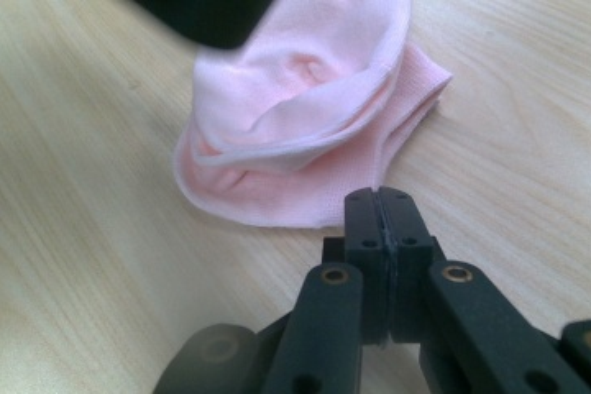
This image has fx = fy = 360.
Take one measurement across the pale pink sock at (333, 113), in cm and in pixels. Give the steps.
Real size ≈ 8.1 cm
Edge pixels: (192, 113), (426, 113)
Size in pixels = 426 - 192 = 234 px
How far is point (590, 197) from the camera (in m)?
0.12
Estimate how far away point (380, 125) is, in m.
0.12
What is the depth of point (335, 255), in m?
0.08
